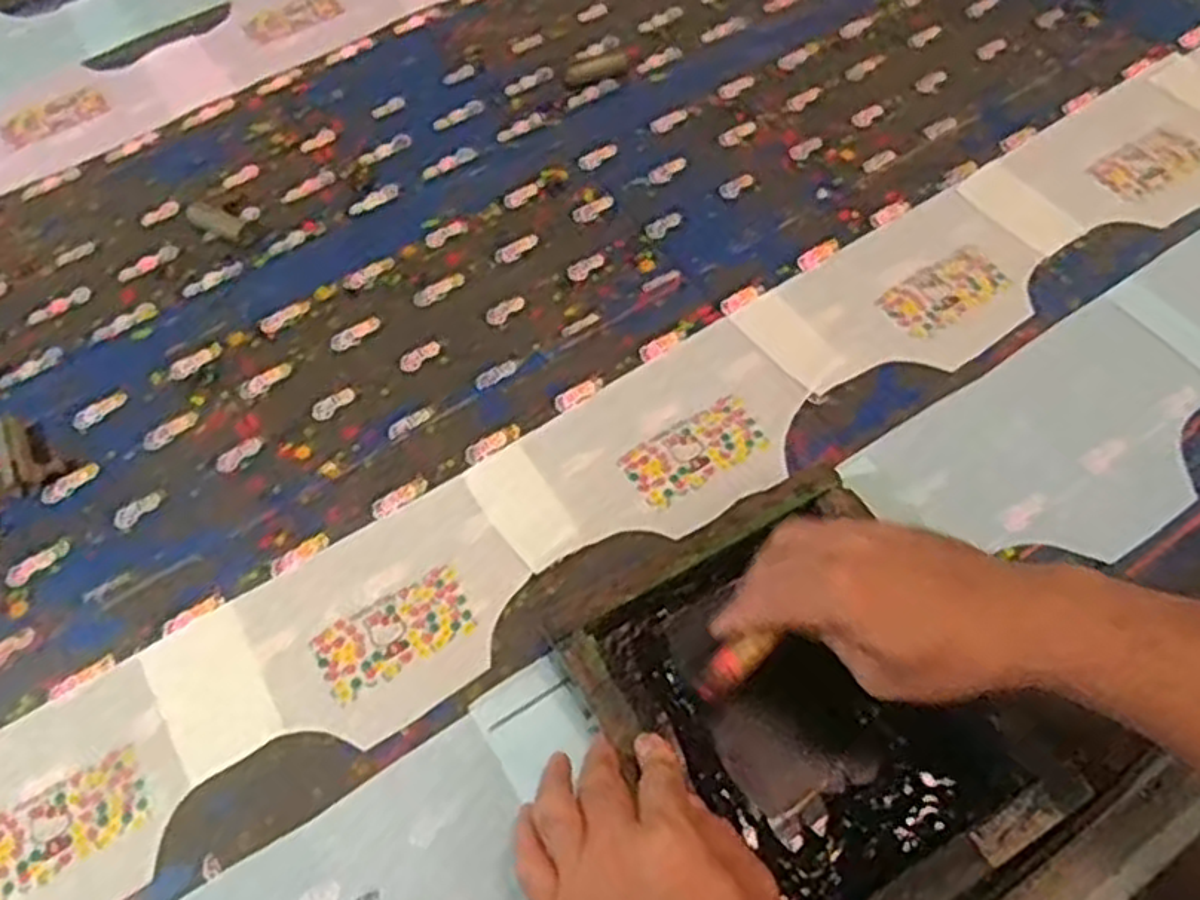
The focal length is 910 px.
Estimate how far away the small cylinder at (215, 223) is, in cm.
77.2
